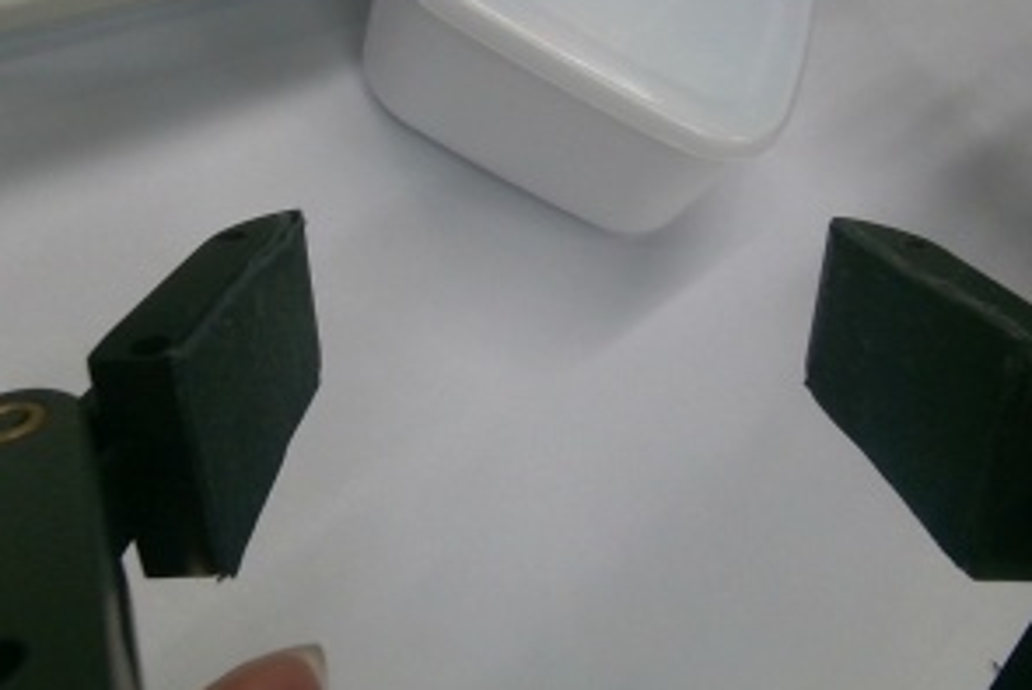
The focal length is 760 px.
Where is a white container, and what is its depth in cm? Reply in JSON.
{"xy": [589, 36], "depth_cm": 19.6}
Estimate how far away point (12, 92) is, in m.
0.205
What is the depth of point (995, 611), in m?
0.243
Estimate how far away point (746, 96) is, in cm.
20.8
